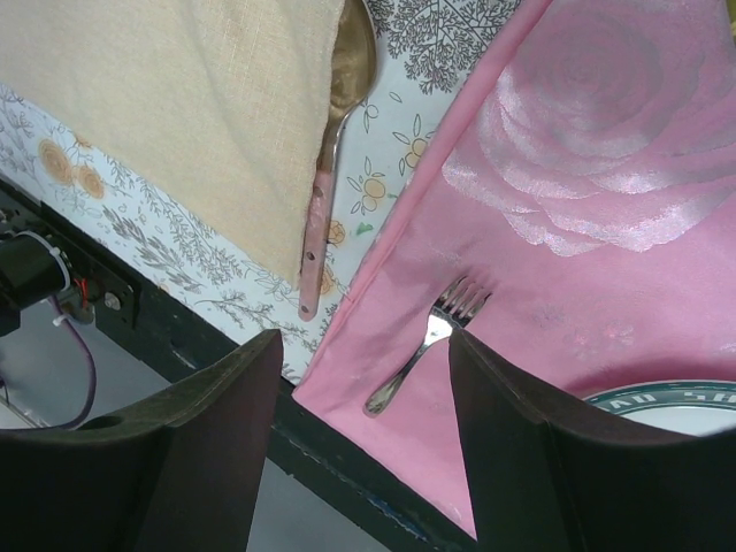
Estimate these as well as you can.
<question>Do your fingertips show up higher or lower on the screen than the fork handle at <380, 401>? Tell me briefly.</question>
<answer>In the picture, the fingertips appear higher than the fork handle at <380, 401>.</answer>
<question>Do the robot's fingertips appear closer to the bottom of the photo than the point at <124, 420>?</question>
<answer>No.</answer>
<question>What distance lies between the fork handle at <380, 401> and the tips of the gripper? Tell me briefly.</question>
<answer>20 centimeters from the fingertips.</answer>
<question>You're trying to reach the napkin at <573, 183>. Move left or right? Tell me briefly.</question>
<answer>It's right for the napkin at <573, 183>.</answer>
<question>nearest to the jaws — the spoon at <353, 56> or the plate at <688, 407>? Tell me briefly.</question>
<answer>My pick is the spoon.</answer>
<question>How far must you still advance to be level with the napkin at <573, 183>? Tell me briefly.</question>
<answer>The napkin at <573, 183>: 8 centimeters.</answer>
